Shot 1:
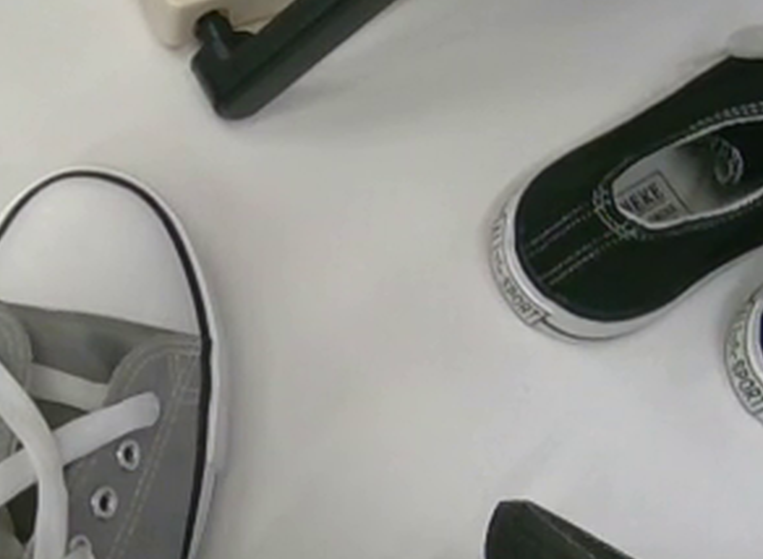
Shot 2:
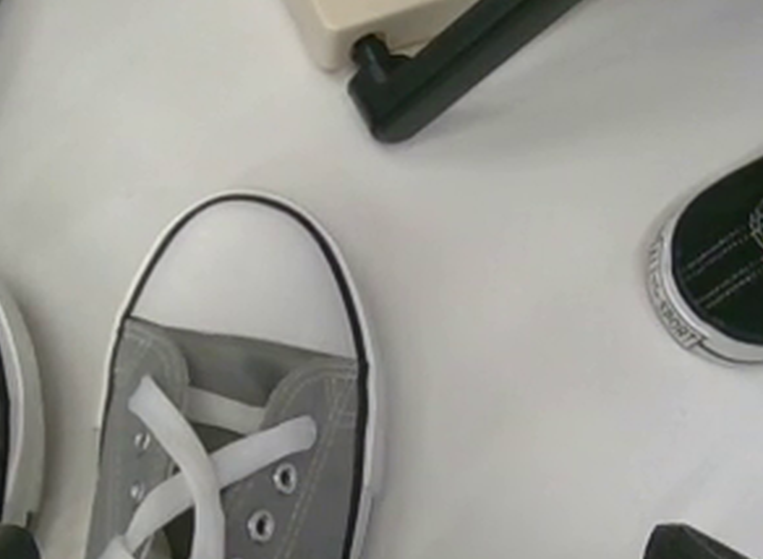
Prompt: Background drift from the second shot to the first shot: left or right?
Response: left

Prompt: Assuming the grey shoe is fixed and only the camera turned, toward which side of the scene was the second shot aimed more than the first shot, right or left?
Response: left

